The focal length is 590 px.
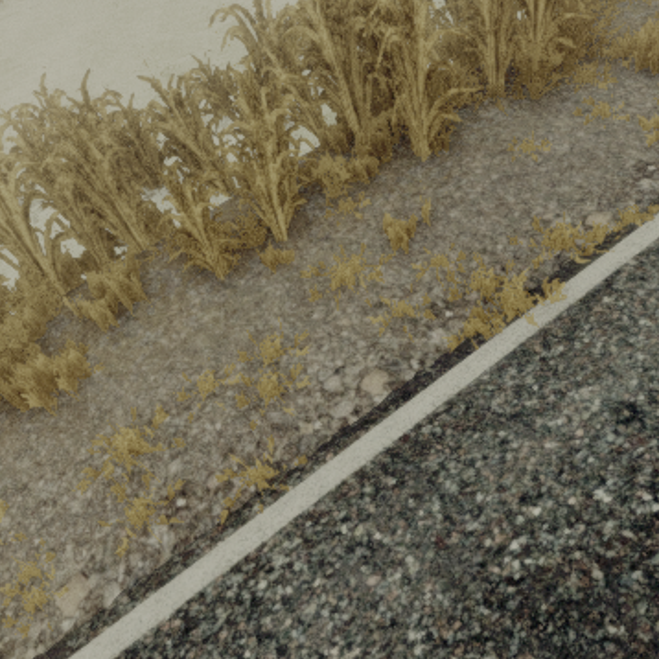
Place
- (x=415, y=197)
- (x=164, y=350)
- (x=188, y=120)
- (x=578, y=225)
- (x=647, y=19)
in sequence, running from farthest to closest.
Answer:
1. (x=647, y=19)
2. (x=188, y=120)
3. (x=415, y=197)
4. (x=164, y=350)
5. (x=578, y=225)

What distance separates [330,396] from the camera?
14.3 ft

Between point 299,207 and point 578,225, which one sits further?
point 299,207

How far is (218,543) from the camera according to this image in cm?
373

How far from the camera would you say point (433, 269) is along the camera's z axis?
4958 mm

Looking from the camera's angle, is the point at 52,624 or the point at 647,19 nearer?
the point at 52,624

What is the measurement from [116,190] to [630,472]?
4.78 metres

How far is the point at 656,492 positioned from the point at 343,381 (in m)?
1.96

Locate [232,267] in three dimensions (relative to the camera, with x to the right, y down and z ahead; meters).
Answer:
(-0.90, -0.59, 5.36)

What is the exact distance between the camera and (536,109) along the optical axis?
20.0 ft

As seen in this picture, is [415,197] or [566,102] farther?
[566,102]

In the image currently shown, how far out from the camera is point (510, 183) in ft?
17.9

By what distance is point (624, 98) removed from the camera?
5917 mm

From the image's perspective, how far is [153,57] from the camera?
437 inches

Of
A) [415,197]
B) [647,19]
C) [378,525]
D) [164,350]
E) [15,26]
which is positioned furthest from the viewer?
[15,26]

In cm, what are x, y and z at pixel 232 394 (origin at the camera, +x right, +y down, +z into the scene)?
(-75, 47, 455)

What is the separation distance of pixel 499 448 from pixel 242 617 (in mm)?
1725

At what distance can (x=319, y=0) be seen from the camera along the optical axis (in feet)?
17.0

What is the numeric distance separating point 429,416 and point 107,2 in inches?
598

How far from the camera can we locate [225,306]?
515 centimetres

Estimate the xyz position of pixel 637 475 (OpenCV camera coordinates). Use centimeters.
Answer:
(163, 74, 346)

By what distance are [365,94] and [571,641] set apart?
5218 millimetres

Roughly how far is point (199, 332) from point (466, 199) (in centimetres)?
270
